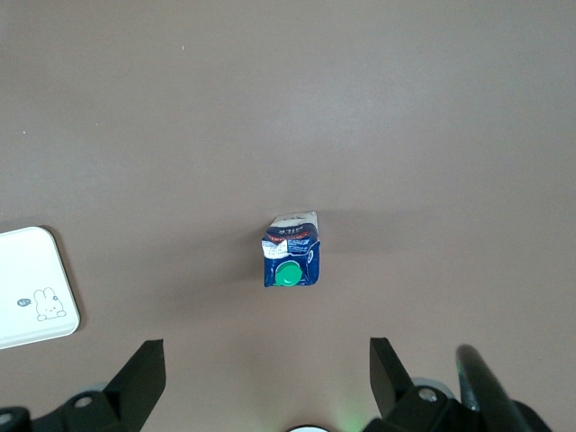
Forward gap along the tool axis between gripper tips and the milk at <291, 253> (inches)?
10.9 in
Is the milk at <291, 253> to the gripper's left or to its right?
right
